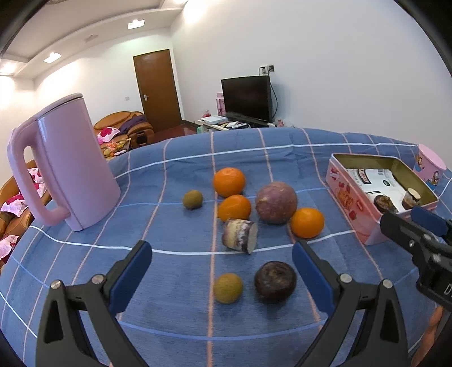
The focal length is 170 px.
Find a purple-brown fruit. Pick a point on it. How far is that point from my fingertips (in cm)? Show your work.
Where the fingertips would meet: pixel (220, 238), depth ≈ 13.1 cm
Purple-brown fruit: pixel (276, 200), depth ≈ 17.6 cm
Forward = object depth − fingertip depth = 17.6 − 13.1 = 4.5 cm
Right of the fingertips ≈ 5.9 cm
Down from the fingertips ≈ -2.7 cm
Straight-line distance = √(forward² + right² + down²) = √(4.5² + 5.9² + (-2.7)²) = 7.9 cm
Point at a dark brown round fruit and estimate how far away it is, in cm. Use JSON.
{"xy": [275, 281], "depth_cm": 12.3}
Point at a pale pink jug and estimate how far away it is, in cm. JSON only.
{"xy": [76, 172], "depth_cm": 19.6}
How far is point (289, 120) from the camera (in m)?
1.38
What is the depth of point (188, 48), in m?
2.38
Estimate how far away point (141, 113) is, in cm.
316.7
